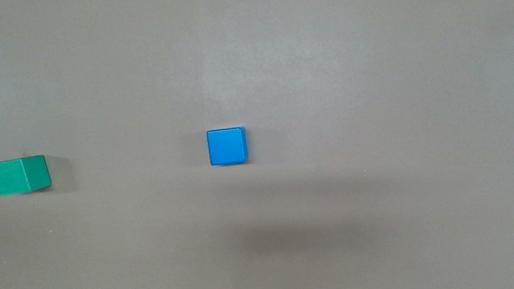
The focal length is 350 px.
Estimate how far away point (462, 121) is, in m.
0.528
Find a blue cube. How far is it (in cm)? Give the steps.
Location: (227, 143)
Endpoints: (209, 148), (245, 144)
Span in pixels = √((245 - 209)² + (148 - 144)²) = 36 px
True span ≈ 5.3 cm
Depth = focal length × true span / span in pixels = 350 × 5.3 / 36 = 51.5 cm
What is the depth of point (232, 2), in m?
0.507
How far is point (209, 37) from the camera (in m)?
0.515
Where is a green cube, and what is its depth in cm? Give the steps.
Location: (16, 176)
Endpoints: (18, 159), (23, 191)
Span in pixels = √((23 - 18)² + (191 - 159)²) = 32 px
True span ≈ 4.7 cm
Depth = focal length × true span / span in pixels = 350 × 4.7 / 32 = 51.4 cm
